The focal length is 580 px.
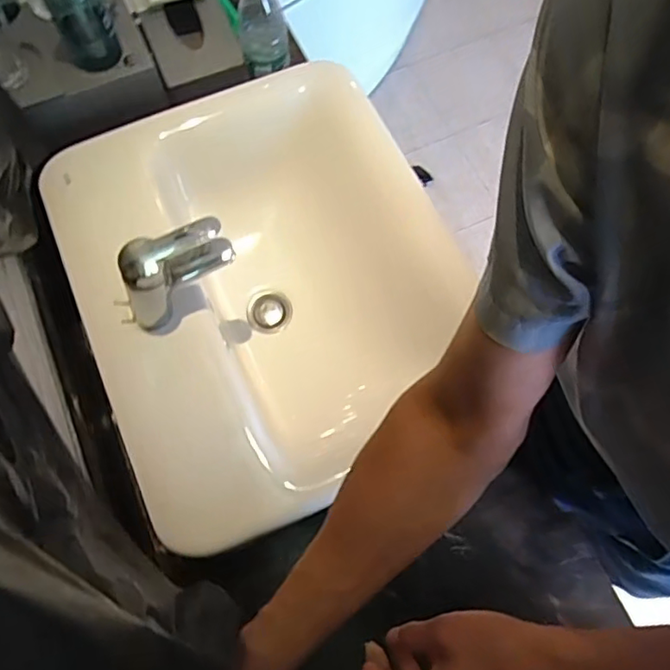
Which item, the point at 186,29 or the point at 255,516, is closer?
the point at 255,516

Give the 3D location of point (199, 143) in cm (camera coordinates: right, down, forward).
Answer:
(-18.4, -25.8, 77.9)

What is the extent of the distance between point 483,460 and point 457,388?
5.7cm

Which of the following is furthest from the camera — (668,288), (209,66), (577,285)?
(209,66)

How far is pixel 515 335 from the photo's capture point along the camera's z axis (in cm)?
31.7

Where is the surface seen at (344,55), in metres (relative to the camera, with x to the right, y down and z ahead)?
(0.026, -0.739, 1.525)

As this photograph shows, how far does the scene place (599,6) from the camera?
214 mm

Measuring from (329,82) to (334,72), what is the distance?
0.050 feet

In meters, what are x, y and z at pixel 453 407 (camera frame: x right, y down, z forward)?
(0.080, 0.049, 0.388)

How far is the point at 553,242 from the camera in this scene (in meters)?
0.27

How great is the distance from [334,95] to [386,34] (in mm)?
941

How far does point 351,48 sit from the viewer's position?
1.53 m

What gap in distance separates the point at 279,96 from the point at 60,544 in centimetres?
63.7

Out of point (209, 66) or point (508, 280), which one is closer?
point (508, 280)

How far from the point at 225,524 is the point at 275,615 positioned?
0.548 ft

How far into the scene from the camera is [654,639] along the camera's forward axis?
369 mm

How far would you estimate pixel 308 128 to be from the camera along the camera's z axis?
0.81 m

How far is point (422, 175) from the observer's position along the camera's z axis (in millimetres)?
1702

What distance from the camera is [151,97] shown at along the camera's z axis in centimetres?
77.6

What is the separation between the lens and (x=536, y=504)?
0.70 m

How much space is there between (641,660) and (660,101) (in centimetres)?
33.3

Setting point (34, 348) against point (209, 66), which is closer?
point (34, 348)

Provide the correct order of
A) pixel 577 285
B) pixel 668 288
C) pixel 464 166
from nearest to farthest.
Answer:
pixel 668 288
pixel 577 285
pixel 464 166
